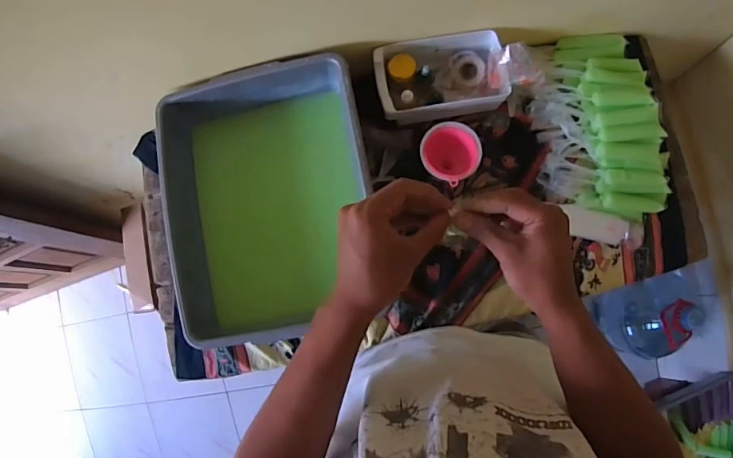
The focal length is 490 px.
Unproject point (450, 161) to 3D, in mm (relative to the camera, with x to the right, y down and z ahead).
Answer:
(130, -105, 756)

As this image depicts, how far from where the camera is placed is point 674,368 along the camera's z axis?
1277 mm

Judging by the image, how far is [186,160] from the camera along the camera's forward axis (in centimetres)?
76.3

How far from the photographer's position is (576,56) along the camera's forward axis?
785 millimetres

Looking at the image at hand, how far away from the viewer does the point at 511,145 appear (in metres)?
0.803

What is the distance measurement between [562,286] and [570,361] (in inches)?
2.86

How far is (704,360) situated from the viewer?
1.136 metres

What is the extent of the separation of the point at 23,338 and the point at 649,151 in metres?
2.111

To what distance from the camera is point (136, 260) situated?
1172 mm

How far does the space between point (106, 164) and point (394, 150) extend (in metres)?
0.555

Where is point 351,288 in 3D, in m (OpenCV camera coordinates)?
(-0.014, 0.052, 0.425)

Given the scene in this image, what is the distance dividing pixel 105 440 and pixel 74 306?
1.621 feet

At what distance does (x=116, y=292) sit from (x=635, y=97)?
1605 mm

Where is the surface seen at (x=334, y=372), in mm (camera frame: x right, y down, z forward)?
(-30, 128, 429)

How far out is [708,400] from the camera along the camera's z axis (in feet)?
3.388

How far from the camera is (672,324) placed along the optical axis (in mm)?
965

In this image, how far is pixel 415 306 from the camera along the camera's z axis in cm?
76.6
